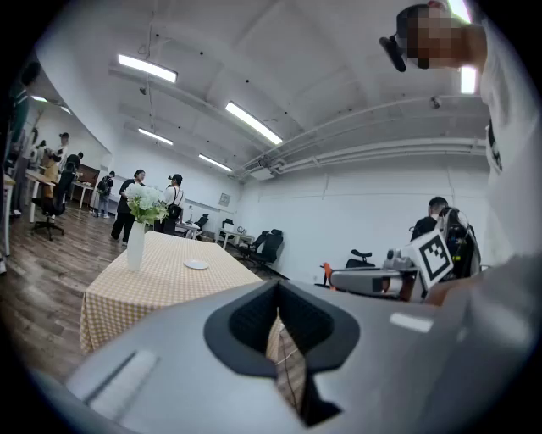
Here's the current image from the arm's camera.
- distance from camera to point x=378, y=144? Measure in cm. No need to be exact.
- 155 cm.
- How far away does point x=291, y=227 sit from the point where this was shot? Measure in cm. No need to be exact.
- 317 cm.
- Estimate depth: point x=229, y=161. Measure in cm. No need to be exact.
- 454 cm.
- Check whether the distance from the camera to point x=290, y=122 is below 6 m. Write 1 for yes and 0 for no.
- 1
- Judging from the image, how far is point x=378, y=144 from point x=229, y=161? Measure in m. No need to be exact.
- 4.61 m.
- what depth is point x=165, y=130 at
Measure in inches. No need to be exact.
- 118 in.
